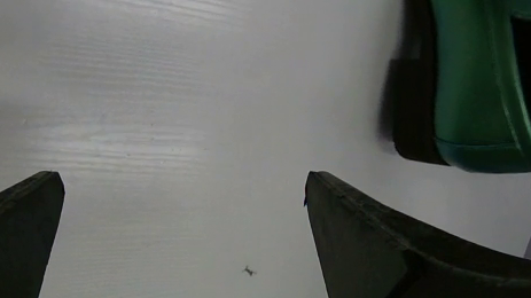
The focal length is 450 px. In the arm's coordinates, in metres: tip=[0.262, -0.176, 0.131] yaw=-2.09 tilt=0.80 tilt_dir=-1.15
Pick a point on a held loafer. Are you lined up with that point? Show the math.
Held loafer: pixel (490, 21)
Spot straight below the gripper: (77, 108)
Gap right in the picture ≈ 0.275 m
Gap up in the picture ≈ 0.043 m
Picture right, in the arm's axes = (cos(yaw), sin(yaw)) = (cos(-2.09), sin(-2.09)) = (-0.496, -0.868)
Picture up, in the arm's axes = (-sin(yaw), cos(yaw)) = (0.868, -0.496)
Move = gap right · picture right + gap up · picture up = 0.275 · (-0.496, -0.868) + 0.043 · (0.868, -0.496) = (-0.099, -0.260) m
New position = tip + move = (0.262, -0.176) + (-0.099, -0.260) = (0.163, -0.436) m
Length of the move = √((-0.099)² + (-0.260)²) = 0.278 m
Lined up (within 0.02 m)? 0.278 ≥ 0.02, so no
